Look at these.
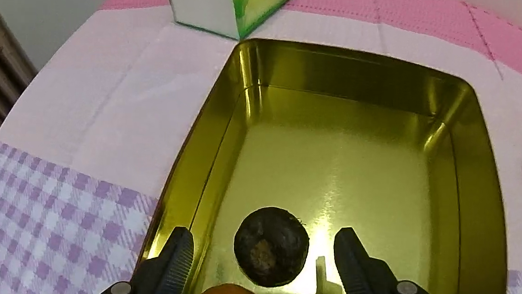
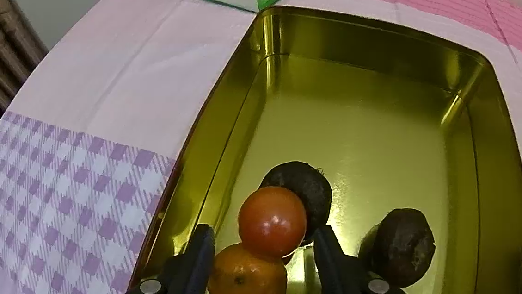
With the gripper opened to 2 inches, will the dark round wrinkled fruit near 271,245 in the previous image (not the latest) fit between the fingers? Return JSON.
{"estimate": true}
